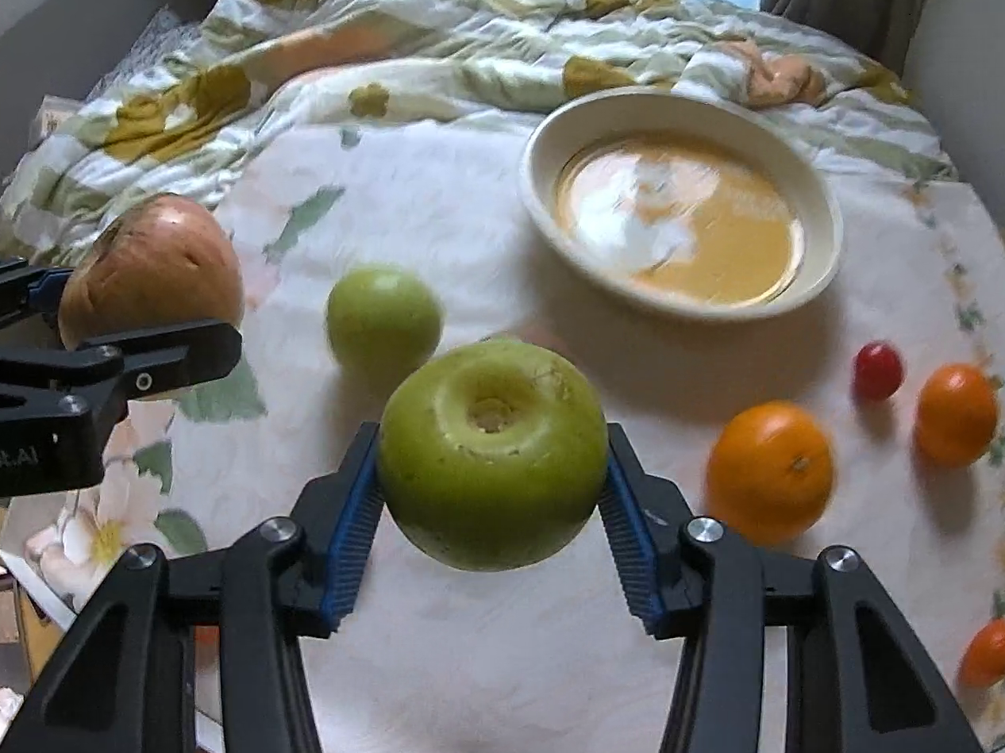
1. How broad is the green apple at (493, 439)?
4.7 centimetres.
